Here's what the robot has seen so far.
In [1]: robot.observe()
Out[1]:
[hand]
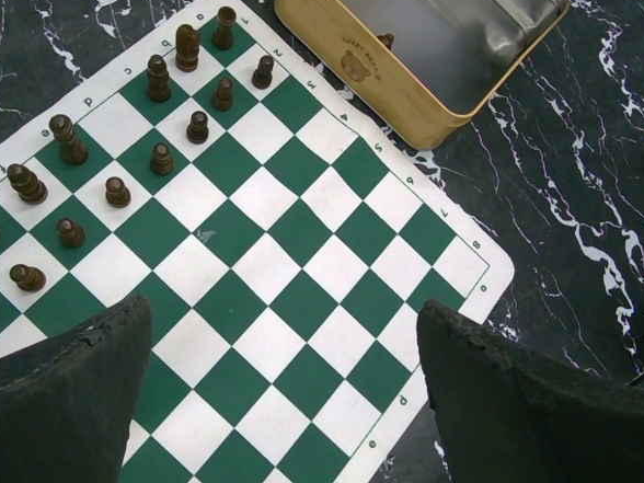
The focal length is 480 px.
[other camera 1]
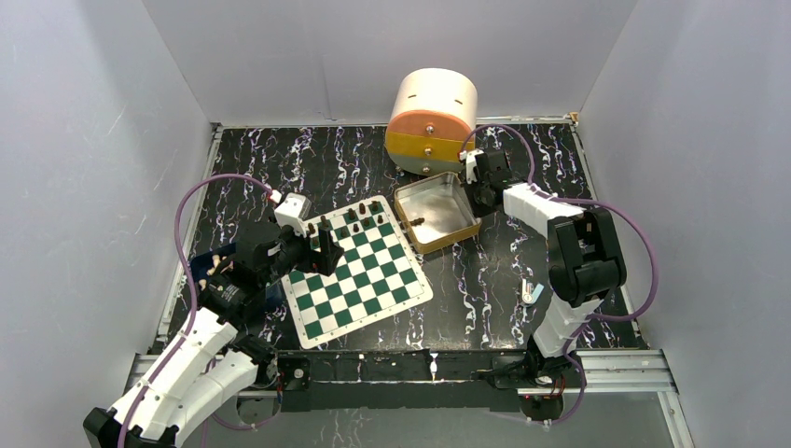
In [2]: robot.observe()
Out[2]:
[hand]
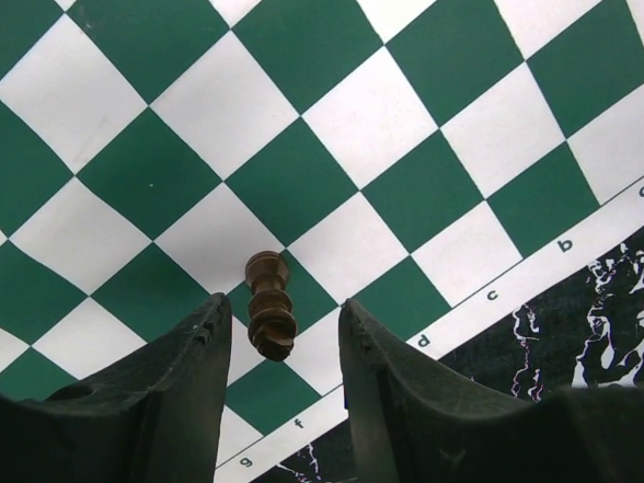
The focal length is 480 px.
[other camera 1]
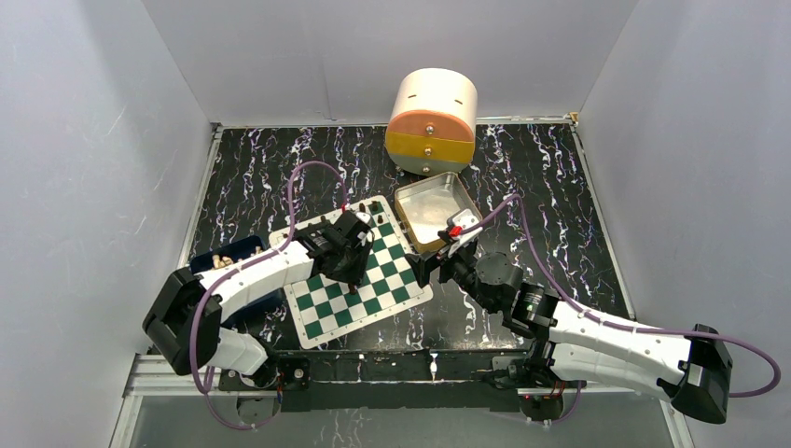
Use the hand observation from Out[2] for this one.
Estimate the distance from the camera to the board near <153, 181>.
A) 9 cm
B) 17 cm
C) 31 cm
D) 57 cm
B
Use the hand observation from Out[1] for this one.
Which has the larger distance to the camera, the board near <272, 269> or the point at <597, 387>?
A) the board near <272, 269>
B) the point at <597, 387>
A
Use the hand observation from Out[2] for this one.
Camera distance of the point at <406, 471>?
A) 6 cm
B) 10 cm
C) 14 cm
A
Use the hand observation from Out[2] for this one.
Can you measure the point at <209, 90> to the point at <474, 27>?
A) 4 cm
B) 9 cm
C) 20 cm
B
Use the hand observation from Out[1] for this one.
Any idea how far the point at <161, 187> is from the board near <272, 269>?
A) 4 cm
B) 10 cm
B
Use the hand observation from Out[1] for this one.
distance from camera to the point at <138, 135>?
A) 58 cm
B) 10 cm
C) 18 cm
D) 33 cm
D
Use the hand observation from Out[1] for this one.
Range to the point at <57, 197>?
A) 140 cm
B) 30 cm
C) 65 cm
B
